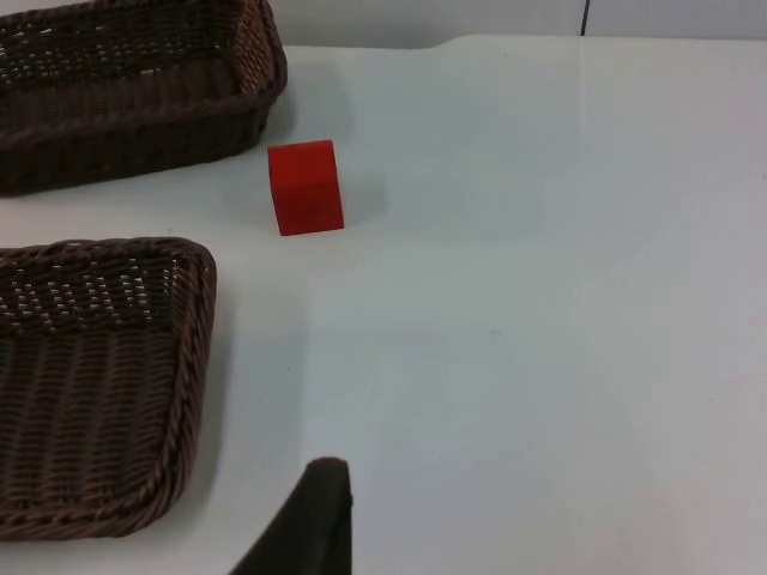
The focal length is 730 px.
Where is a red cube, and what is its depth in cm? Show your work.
Pixel: (303, 188)
Edge pixels: (299, 142), (311, 232)
Span in pixels = sqrt((311 - 299)^2 + (232 - 142)^2) = 91 px
True span: about 6.8 cm
Distance = focal length * true span / span in pixels = 730 * 6.8 / 91 = 54.5 cm
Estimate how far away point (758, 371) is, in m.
0.46
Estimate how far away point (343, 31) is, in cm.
74.2
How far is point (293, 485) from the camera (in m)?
0.42
